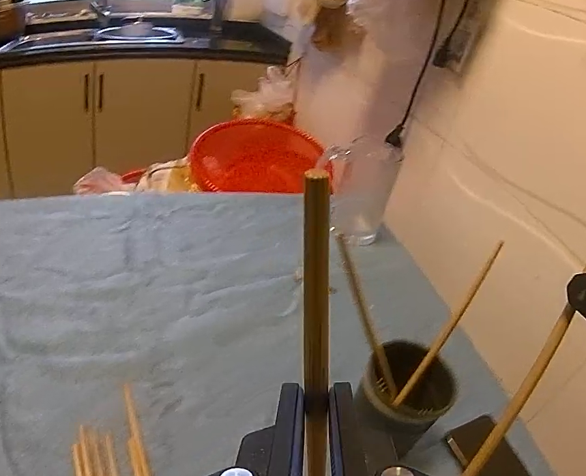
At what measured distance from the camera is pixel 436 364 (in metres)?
0.348

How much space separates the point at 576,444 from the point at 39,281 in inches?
29.49

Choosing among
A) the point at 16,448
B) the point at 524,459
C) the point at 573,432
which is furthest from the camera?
the point at 573,432

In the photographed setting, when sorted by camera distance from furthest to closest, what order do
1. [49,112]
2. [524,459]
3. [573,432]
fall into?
[49,112] > [573,432] > [524,459]

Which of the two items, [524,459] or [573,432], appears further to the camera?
[573,432]

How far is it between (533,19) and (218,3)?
158.6 centimetres

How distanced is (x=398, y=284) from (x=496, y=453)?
284mm

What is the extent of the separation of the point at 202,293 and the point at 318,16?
2.974ft

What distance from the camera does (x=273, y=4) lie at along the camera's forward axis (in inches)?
61.61

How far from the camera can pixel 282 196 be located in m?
0.730

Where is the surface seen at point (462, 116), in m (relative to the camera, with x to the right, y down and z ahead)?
(0.294, -0.221, 0.680)

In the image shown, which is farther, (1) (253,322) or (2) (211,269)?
(2) (211,269)

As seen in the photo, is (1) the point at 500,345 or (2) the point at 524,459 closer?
(2) the point at 524,459

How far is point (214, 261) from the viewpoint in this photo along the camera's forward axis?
54.9cm

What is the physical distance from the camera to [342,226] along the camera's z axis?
0.658m

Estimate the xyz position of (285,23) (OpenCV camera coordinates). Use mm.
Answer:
(-39, -857, 1515)

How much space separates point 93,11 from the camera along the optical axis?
155.1cm

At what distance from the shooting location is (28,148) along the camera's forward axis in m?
1.358

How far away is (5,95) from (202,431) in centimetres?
147.7

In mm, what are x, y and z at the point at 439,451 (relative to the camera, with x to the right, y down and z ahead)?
(150, 216, 369)

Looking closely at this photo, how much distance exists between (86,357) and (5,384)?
9.6 centimetres

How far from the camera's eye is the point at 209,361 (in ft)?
1.359

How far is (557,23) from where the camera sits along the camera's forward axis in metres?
0.464
